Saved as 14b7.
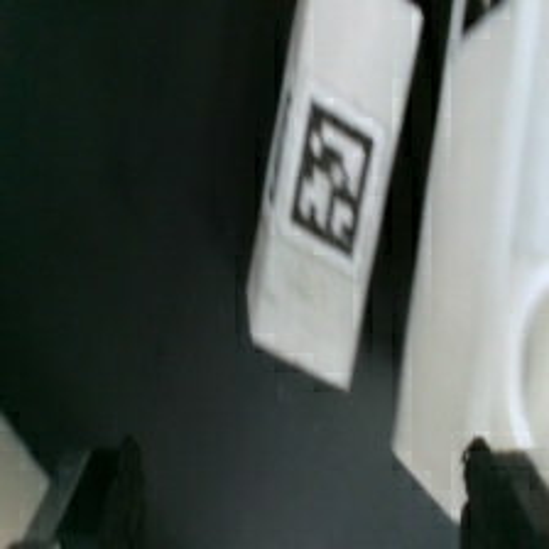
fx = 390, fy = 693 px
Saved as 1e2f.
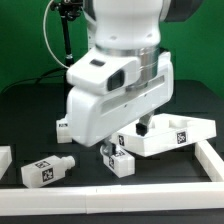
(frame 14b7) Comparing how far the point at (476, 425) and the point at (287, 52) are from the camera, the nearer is the point at (476, 425).
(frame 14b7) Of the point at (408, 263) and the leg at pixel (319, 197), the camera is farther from the point at (408, 263).
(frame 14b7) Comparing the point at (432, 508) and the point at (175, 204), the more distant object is the point at (432, 508).
